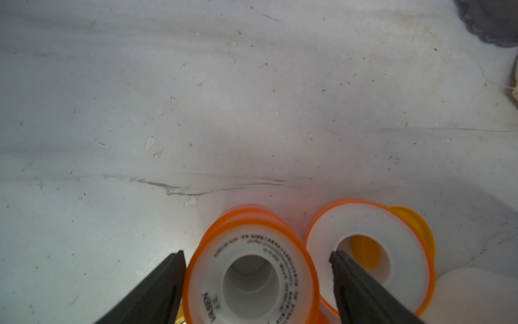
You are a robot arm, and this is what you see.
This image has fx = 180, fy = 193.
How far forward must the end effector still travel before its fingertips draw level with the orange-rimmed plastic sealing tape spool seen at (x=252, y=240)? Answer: I'd say 0.7 centimetres.
